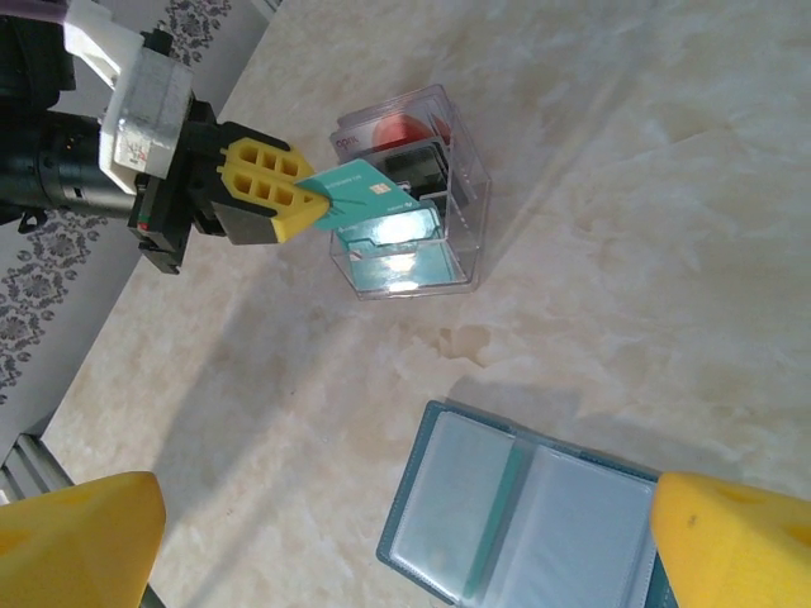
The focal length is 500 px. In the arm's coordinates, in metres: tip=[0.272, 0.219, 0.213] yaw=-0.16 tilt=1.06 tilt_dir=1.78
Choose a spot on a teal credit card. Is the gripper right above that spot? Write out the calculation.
Teal credit card: at (359, 190)
Spot straight below the gripper: (627, 544)
Offset right in the picture ≈ -0.091 m
Offset up in the picture ≈ 0.188 m
Picture right, in the arm's axes = (cos(yaw), sin(yaw)) = (cos(-0.16), sin(-0.16)) = (0.987, -0.159)
Picture up, in the arm's axes = (-sin(yaw), cos(yaw)) = (0.159, 0.987)
Move = offset right * picture right + offset up * picture up = -0.091 * (0.987, -0.159) + 0.188 * (0.159, 0.987) = (-0.060, 0.200) m
Target = tip + move = (0.272, 0.219) + (-0.060, 0.200) = (0.212, 0.419) m
Length of the move = sqrt((-0.060)^2 + 0.200^2) = 0.209 m
Lined up (within 0.02 m)? 0.209 >= 0.02, so no
